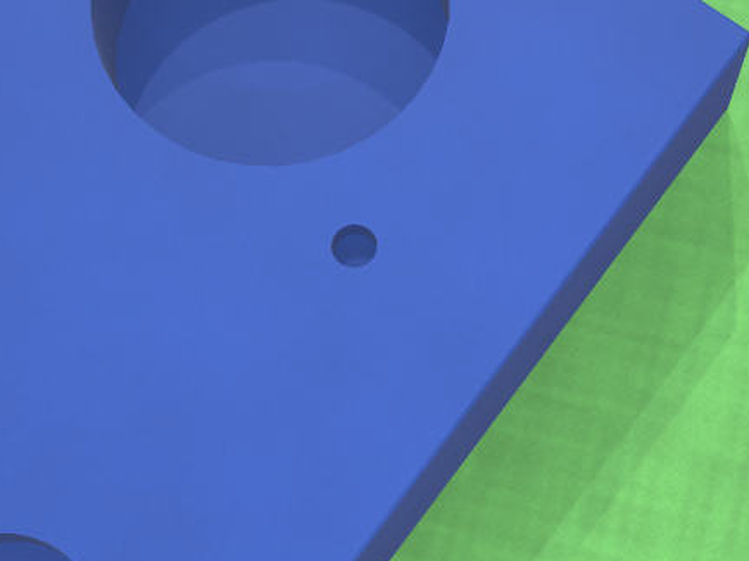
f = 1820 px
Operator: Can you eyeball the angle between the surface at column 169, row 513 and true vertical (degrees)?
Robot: 90
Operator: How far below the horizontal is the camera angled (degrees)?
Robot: 71
